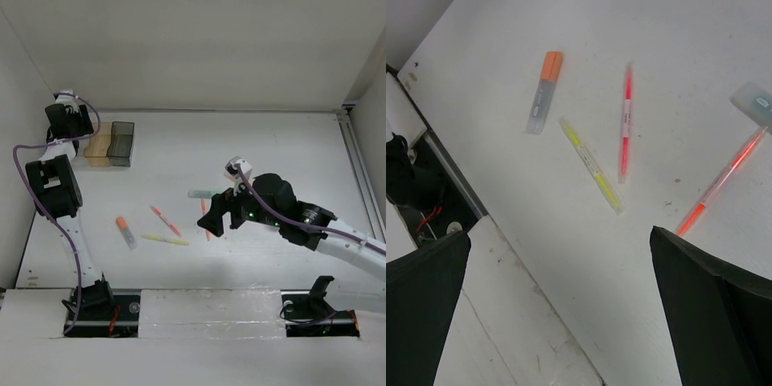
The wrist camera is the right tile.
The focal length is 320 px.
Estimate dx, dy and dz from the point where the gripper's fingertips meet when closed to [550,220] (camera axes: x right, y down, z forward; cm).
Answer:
(-2.7, 1.4, 25.4)

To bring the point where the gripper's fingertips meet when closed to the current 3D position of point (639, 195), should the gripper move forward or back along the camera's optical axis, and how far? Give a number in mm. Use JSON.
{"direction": "forward", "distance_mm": 215}

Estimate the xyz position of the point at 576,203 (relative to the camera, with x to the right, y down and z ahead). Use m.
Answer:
(-0.004, 0.012, 0.394)

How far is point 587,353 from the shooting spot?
1.155 feet

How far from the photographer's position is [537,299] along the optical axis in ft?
1.272

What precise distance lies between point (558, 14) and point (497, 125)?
0.608ft

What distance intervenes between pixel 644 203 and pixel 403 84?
0.513m

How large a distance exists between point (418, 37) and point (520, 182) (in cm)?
42.0

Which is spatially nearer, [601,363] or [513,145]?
[601,363]

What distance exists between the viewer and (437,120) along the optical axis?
52.6cm

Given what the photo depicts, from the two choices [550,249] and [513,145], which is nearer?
[550,249]

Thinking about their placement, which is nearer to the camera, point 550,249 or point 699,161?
point 699,161

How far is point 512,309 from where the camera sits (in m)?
0.398

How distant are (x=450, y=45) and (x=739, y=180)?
51.4 centimetres

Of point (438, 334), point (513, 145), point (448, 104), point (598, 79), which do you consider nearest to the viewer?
point (438, 334)

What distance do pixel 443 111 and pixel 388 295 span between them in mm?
503

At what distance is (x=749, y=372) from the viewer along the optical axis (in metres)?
0.071

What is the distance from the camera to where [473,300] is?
0.424 m

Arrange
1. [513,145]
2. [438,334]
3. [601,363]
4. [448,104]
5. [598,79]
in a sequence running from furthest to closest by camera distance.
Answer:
1. [448,104]
2. [513,145]
3. [598,79]
4. [601,363]
5. [438,334]

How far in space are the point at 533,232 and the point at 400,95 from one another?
0.395 metres

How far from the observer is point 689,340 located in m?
0.103

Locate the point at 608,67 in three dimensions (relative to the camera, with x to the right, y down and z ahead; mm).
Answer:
(38, -162, 412)

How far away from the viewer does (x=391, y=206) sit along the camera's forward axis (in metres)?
0.531

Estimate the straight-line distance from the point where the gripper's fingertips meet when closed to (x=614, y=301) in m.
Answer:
0.231

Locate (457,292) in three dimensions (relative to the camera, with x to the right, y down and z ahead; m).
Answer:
(-0.052, 0.042, 0.134)

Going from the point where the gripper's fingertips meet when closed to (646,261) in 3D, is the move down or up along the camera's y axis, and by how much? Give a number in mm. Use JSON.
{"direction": "down", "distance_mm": 54}

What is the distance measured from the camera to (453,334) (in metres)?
0.427
